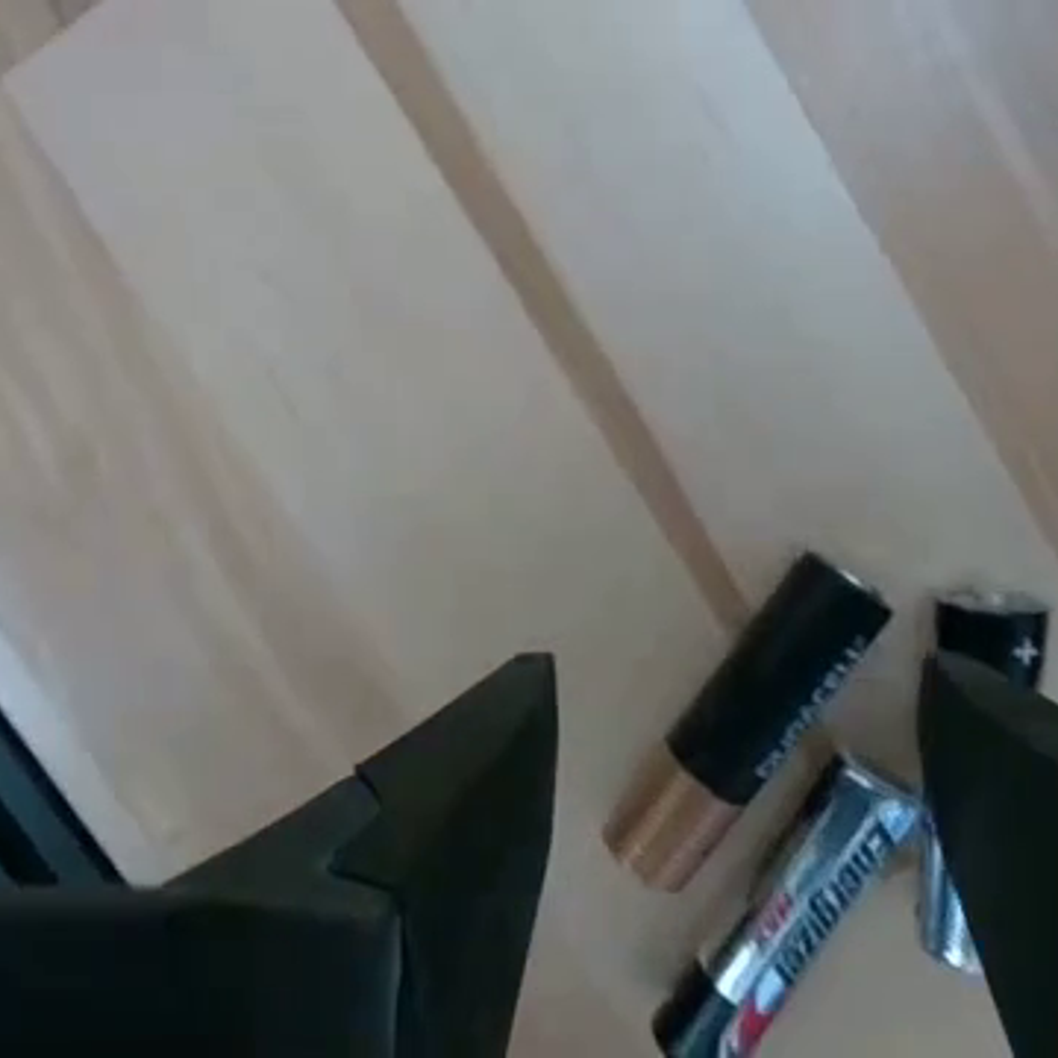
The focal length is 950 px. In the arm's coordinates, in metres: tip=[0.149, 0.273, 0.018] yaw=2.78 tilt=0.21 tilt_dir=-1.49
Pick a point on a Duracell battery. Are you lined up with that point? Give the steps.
Duracell battery: pixel (818, 621)
Going straight down, the gripper lands at: (738, 653)
Error right in the picture ≈ 0.010 m
Error up in the picture ≈ 0.005 m
Picture right, in the arm's axes = (cos(yaw), sin(yaw)) = (cos(2.78), sin(2.78)) = (-0.935, 0.354)
Picture up, in the arm's axes = (-sin(yaw), cos(yaw)) = (-0.354, -0.935)
Move = error right * picture right + error up * picture up = 0.010 * (-0.935, 0.354) + 0.005 * (-0.354, -0.935) = (-0.011, -0.001) m
Target = tip + move = (0.149, 0.273) + (-0.011, -0.001) = (0.138, 0.272) m
Length of the move = sqrt((-0.011)^2 + (-0.001)^2) = 0.011 m
Lined up (within 0.02 m)? 0.011 < 0.02, so yes
